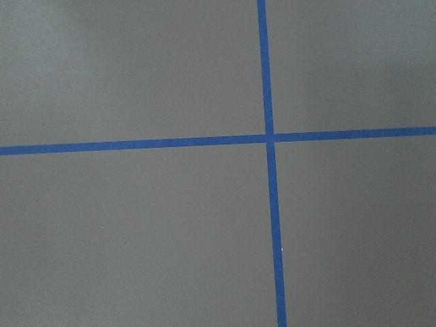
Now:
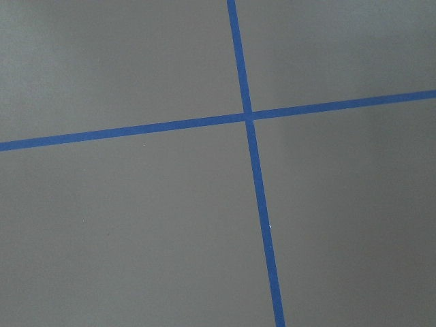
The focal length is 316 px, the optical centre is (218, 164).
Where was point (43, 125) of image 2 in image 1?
[71, 132]
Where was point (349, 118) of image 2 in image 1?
[371, 148]
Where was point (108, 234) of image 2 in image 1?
[125, 241]
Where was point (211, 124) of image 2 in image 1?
[232, 143]
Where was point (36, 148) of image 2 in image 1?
[63, 153]
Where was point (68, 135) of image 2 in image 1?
[93, 143]
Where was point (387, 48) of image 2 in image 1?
[418, 78]
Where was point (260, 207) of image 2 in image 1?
[273, 229]
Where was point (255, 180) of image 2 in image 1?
[271, 202]
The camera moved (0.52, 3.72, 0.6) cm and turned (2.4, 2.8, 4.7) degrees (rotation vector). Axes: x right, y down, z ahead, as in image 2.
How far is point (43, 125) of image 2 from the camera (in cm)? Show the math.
Same point in image 1: (71, 132)
Lens distortion: small
With the camera's turn undone = (71, 132) rotated by (-2.4, -2.8, -4.7) degrees = (51, 158)
Disparity in y = 158 − 125 = 33 px
Pixels from centre = 158 − 164 = -6 px
Depth = (focal length × move down − pixels from centre × move ahead) ÷ disparity = (316 × 3.72 − (-6) × 0.6) ÷ 33 = (1175.52 − (-3.6)) ÷ 33 = 1179.12 ÷ 33 = 35.7 cm
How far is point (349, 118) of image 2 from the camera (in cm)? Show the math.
Same point in image 1: (371, 148)
Lens distortion: small
With the camera's turn undone = (371, 148) rotated by (-2.4, -2.8, -4.7) degrees = (351, 150)
Disparity in y = 150 − 118 = 32 px
Pixels from centre = 150 − 164 = -14 px
Depth = (focal length × move down − pixels from centre × move ahead) ÷ disparity = (316 × 3.72 − (-14) × 0.6) ÷ 32 = (1175.52 − (-8.4)) ÷ 32 = 1183.92 ÷ 32 = 37.0 cm
